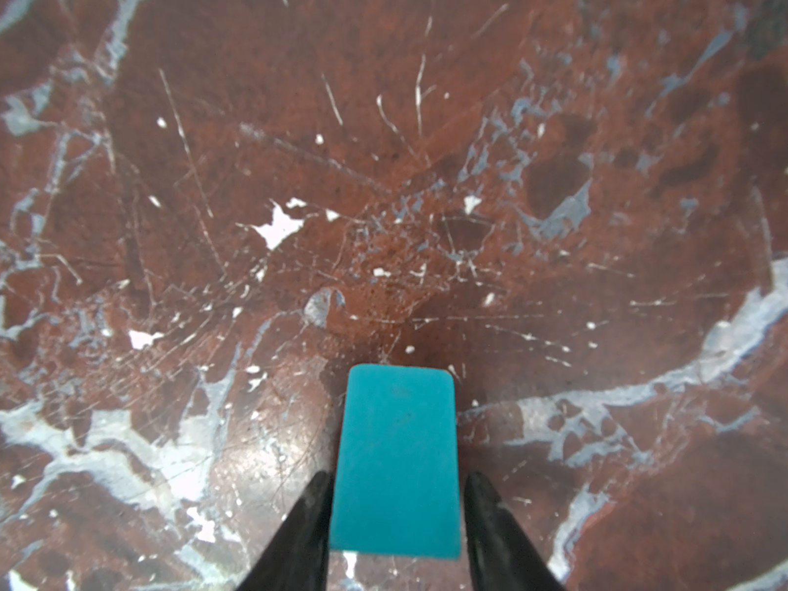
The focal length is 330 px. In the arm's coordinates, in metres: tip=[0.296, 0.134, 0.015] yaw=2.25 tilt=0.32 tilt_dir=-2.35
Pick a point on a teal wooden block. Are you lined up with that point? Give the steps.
Teal wooden block: at (398, 461)
Spot straight below the gripper: (391, 488)
Offset right in the image ~ 0.002 m
Offset up in the image ~ 0.015 m
Image right, in the arm's axes = (cos(yaw), sin(yaw)) = (cos(2.25), sin(2.25)) = (-0.628, 0.778)
Image up, in the arm's axes = (-sin(yaw), cos(yaw)) = (-0.778, -0.628)
Move = offset right * image right + offset up * image up = 0.002 * (-0.628, 0.778) + 0.015 * (-0.778, -0.628) = (-0.013, -0.008) m
Target = tip + move = (0.296, 0.134) + (-0.013, -0.008) = (0.283, 0.126) m
Length of the move = sqrt((-0.013)**2 + (-0.008)**2) = 0.015 m
Lined up (within 0.02 m)? 0.015 < 0.02, so yes
